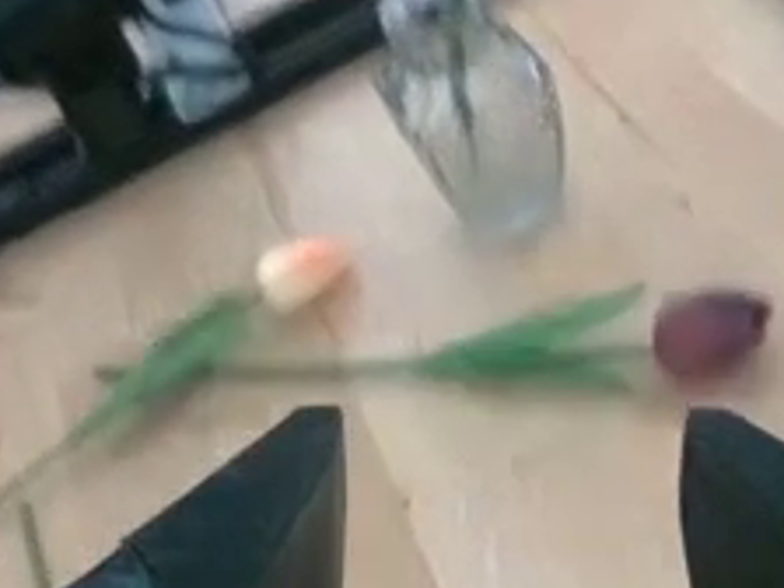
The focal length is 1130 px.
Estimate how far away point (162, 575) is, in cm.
6.9
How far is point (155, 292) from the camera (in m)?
0.61
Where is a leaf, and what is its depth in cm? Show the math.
Position in the image: (211, 330)
Edges: (65, 443), (258, 298)
Span in the image = √((258 - 65)² + (443 - 298)²) = 241 px
True span ≈ 11.9 cm
Depth = focal length × true span / span in the image = 1130 × 11.9 / 241 = 55.8 cm
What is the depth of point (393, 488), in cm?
47.9
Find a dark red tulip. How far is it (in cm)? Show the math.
Position in the image: (708, 323)
Edges: (652, 337), (761, 337)
Span in the image = 761 - 652 = 109 px
True span ≈ 4.2 cm
Depth = focal length × true span / span in the image = 1130 × 4.2 / 109 = 43.5 cm
